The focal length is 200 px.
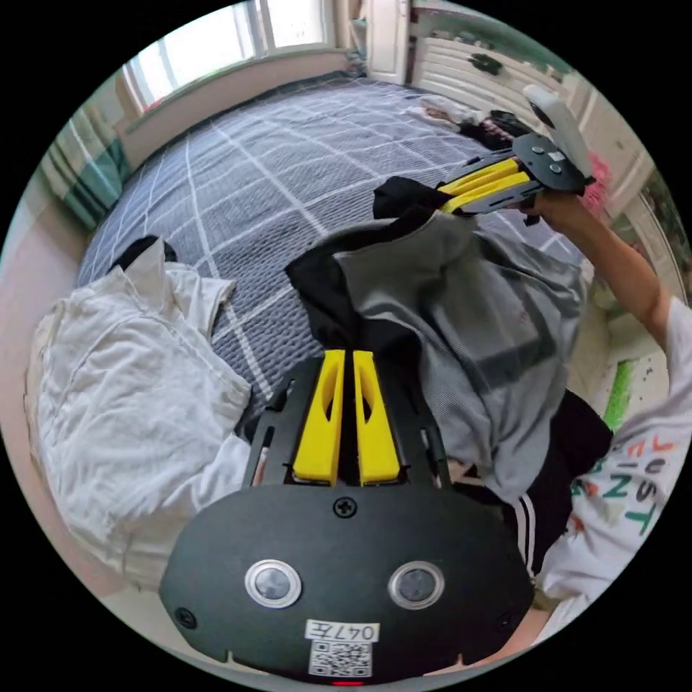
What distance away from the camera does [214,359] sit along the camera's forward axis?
256 millimetres

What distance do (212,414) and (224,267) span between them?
0.893ft

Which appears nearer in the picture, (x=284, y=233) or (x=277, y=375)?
(x=277, y=375)

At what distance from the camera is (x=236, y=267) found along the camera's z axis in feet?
1.088

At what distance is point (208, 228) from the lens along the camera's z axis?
1.169 ft

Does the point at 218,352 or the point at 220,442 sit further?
the point at 218,352

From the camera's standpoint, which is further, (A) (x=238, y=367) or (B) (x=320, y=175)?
(B) (x=320, y=175)

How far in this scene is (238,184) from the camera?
1.304 feet

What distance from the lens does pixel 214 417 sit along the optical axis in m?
0.243

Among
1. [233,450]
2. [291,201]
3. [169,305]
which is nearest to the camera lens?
[233,450]

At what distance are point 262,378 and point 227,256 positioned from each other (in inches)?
10.26

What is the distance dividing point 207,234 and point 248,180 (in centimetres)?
21.8

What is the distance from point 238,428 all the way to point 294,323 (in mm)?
178

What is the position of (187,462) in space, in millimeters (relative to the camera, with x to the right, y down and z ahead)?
(-207, 142, 186)

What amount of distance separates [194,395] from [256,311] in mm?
165

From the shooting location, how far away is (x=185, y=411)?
0.738ft

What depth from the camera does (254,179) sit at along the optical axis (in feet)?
1.315

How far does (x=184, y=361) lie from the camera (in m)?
0.262

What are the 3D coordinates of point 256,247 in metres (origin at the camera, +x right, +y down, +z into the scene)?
(-0.175, -0.200, 0.337)

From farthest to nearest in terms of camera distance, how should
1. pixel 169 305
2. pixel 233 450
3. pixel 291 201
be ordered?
pixel 291 201 > pixel 169 305 > pixel 233 450

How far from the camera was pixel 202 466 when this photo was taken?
19.7cm

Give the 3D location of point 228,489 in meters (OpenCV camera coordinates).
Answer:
(-0.150, 0.172, 0.191)

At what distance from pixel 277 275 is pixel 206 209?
0.359 meters
